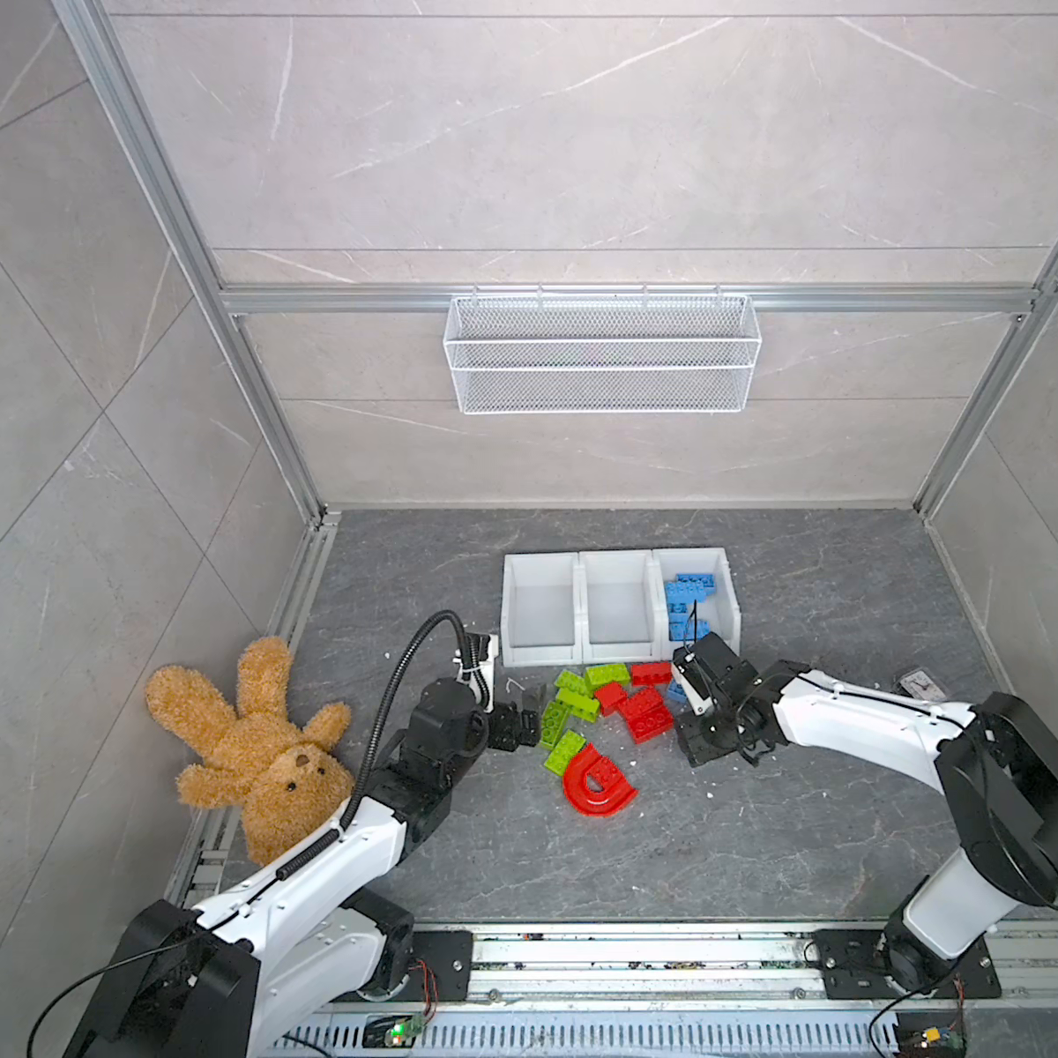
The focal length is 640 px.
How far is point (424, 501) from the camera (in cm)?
126.5
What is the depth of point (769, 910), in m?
0.796
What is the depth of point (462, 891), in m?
0.806
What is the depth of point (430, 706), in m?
0.642
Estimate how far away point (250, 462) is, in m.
1.067
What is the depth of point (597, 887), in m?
0.807
